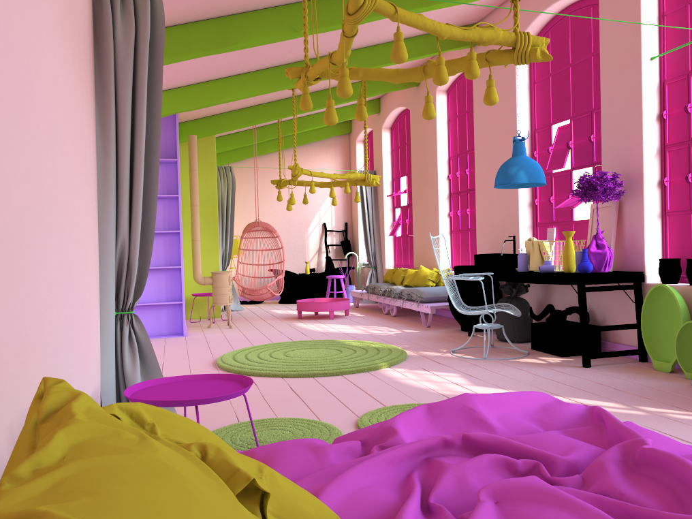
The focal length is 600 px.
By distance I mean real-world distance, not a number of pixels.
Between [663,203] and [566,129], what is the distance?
1792 millimetres

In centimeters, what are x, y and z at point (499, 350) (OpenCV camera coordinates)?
(159, 94, 624)

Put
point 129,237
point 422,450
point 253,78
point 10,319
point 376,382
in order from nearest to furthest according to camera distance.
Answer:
point 10,319 < point 422,450 < point 129,237 < point 376,382 < point 253,78

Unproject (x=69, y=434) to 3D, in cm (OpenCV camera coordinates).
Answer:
(-44, 28, 96)

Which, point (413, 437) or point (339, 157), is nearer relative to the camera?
point (413, 437)

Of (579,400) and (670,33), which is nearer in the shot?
(579,400)

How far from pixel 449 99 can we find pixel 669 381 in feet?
20.2

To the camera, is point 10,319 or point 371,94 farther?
point 371,94

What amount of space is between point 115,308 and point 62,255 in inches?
51.3

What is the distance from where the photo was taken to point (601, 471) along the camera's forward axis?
170 centimetres

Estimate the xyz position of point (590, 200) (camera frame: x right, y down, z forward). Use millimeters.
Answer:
(2235, -539, 5533)

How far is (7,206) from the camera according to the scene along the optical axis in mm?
1528

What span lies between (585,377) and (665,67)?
2.90 m

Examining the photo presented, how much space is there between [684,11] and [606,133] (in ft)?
3.91

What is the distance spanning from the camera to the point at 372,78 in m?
4.61

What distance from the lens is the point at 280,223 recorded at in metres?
13.8

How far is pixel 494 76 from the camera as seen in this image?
25.9 feet

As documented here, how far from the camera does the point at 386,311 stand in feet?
32.8

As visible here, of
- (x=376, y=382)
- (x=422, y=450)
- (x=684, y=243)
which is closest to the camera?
(x=422, y=450)

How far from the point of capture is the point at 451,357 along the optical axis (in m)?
5.89

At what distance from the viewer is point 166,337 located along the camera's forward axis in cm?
793

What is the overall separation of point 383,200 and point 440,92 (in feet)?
9.86

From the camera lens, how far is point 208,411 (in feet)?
13.6
